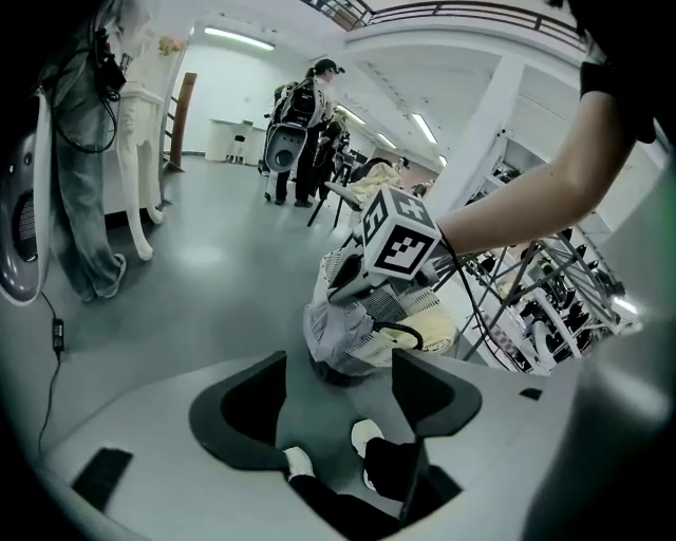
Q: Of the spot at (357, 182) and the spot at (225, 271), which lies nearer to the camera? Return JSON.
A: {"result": "spot at (225, 271)"}
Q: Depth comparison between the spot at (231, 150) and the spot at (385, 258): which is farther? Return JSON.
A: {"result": "spot at (231, 150)"}
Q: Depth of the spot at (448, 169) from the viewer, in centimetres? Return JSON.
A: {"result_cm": 99.8}
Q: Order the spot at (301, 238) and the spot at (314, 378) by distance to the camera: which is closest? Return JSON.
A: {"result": "spot at (314, 378)"}
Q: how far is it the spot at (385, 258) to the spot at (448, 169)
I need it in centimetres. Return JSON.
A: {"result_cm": 143.3}
